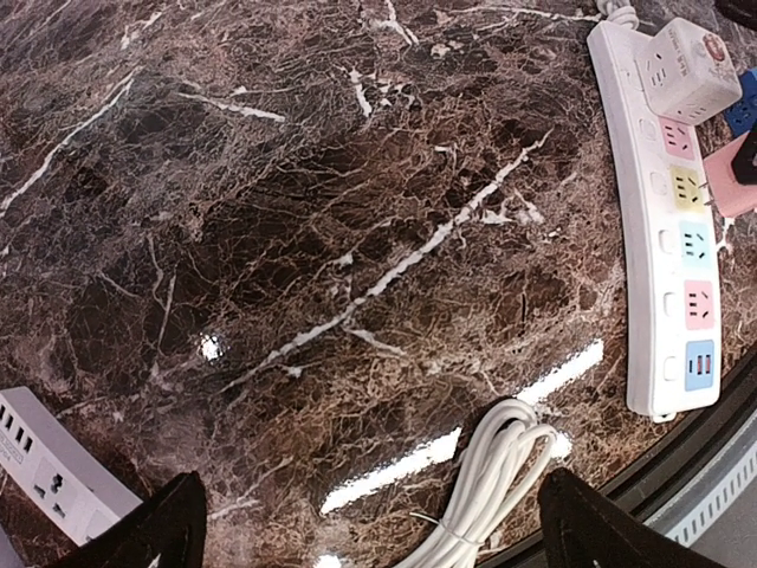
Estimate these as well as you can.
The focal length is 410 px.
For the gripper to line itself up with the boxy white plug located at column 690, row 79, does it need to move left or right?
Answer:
right
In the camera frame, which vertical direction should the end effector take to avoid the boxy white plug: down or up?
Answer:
down
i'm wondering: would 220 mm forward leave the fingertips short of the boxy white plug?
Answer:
no
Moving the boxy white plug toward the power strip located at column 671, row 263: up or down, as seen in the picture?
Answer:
down
